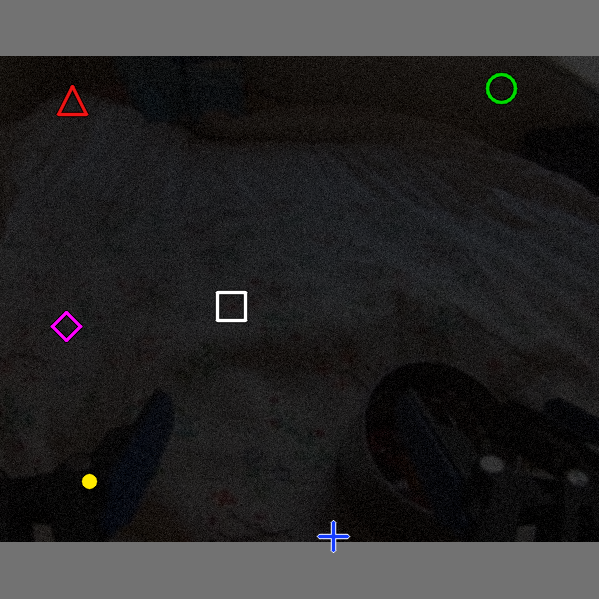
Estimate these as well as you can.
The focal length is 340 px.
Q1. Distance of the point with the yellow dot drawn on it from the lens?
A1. 0.061m.

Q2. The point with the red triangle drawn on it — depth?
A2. 0.514m.

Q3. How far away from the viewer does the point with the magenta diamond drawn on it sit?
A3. 0.226m.

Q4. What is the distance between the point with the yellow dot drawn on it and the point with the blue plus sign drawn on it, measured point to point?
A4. 0.131m.

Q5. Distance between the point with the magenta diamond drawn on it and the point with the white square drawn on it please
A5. 0.141m.

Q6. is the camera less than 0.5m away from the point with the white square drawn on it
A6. Yes.

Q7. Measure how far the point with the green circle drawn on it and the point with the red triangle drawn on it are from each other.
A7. 1.212m.

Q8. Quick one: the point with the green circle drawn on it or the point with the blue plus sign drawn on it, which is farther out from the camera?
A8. The point with the green circle drawn on it.

